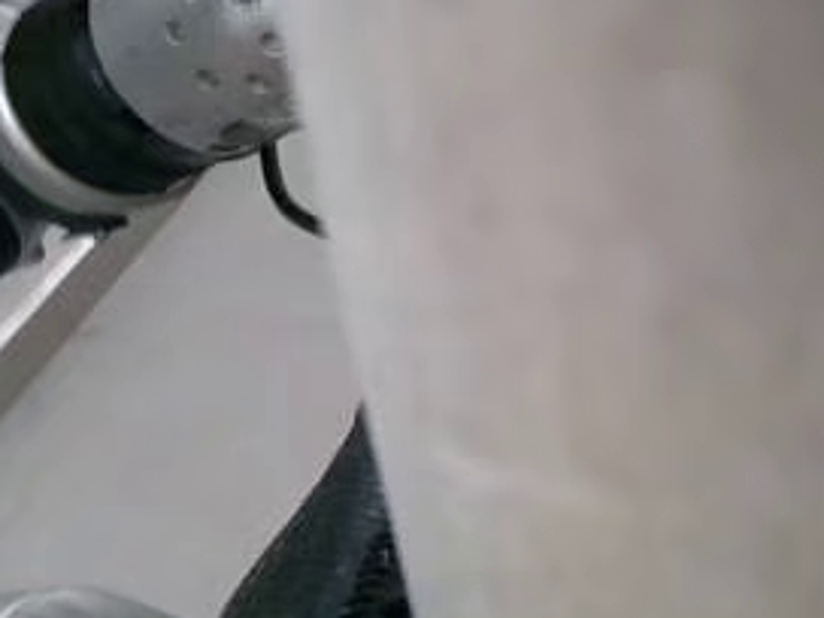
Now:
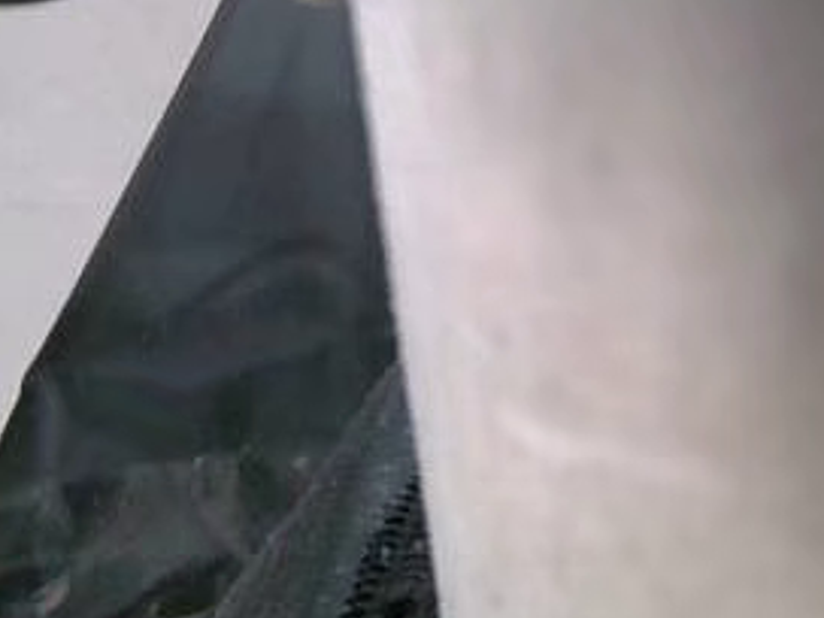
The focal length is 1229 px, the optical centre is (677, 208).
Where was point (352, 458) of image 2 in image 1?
on the gripper
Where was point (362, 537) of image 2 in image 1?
on the gripper
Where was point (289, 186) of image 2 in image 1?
hidden
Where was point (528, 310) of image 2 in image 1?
moved
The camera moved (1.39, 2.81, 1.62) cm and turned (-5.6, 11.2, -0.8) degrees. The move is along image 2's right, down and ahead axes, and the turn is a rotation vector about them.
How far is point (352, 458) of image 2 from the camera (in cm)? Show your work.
Match in image 1: it moves with the camera, so can't triangulate
Estimated depth ≈ 7.3 cm
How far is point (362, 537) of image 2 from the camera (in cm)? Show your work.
Match in image 1: it moves with the camera, so can't triangulate
Estimated depth ≈ 6.8 cm
